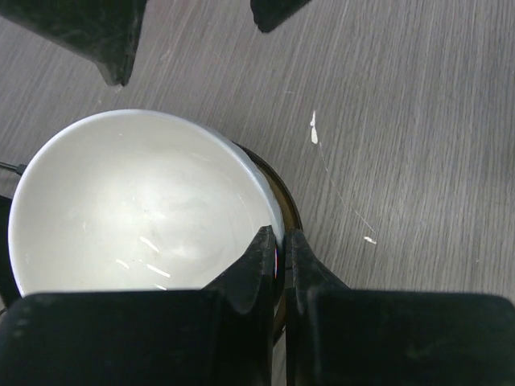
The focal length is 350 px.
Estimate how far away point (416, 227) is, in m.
0.222
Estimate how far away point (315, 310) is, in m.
0.040
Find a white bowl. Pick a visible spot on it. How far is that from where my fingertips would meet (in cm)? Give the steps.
Where the fingertips would meet: pixel (277, 236), depth ≈ 14.9 cm
White bowl: pixel (143, 201), depth ≈ 16.1 cm
Ahead = object depth - fingertip depth = 16.1 - 14.9 = 1.2 cm
Right of the fingertips ≈ -6.2 cm
Down from the fingertips ≈ -1.5 cm
Total distance = √(ahead² + right² + down²) = √(1.2² + (-6.2)² + (-1.5)²) = 6.5 cm
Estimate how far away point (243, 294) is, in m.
0.078
